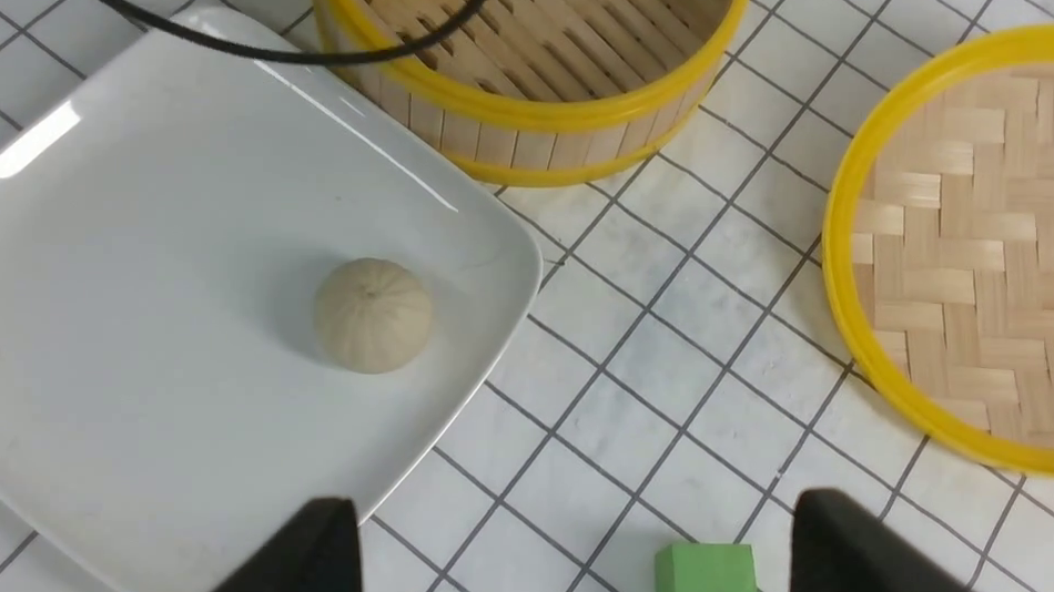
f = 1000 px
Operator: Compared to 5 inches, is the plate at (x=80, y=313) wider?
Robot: Yes.
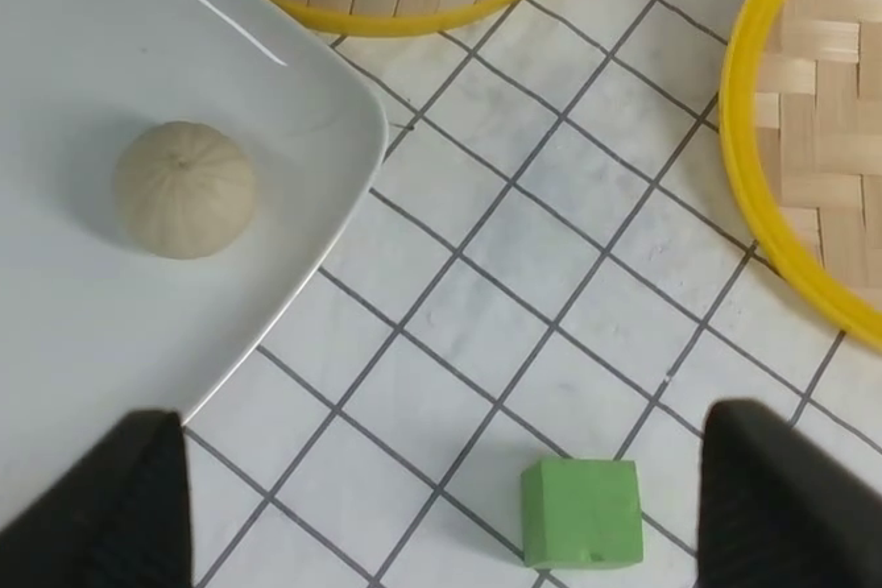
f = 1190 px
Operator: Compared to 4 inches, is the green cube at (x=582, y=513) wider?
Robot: No.
